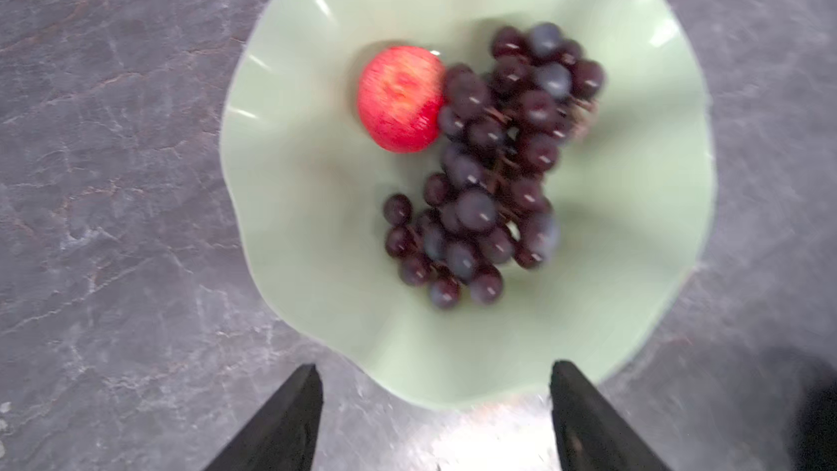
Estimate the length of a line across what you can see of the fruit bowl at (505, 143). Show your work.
Actual size: about 21.9 cm
Edges: (231, 194), (706, 107)
Size in pixels = sqrt((706 - 231)^2 + (194 - 107)^2) = 483 px
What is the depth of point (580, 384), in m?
0.082
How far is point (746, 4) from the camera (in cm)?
23.2
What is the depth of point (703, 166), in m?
0.153
